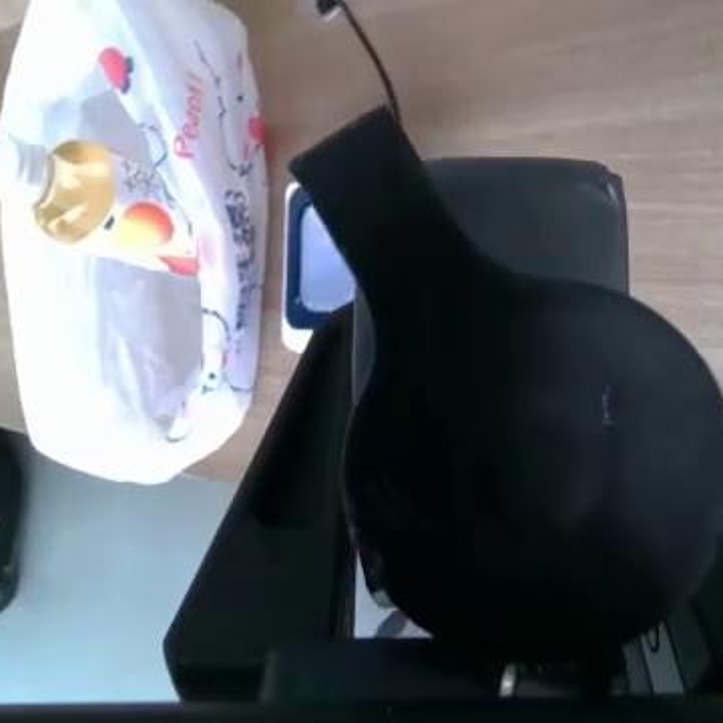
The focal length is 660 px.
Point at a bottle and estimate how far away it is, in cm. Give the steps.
Pixel: (99, 199)
Edge pixels: (78, 248), (113, 154)
Size in the image = sqrt((113 - 78)^2 + (248 - 154)^2) = 100 px
True size: about 6.5 cm
Distance from the camera = focal length * true size / size in the image = 660 * 6.5 / 100 = 42.9 cm
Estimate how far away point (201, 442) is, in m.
0.48
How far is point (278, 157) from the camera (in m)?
0.53
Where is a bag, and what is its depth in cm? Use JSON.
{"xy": [131, 77], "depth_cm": 43.8}
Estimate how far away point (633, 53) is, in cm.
37.7
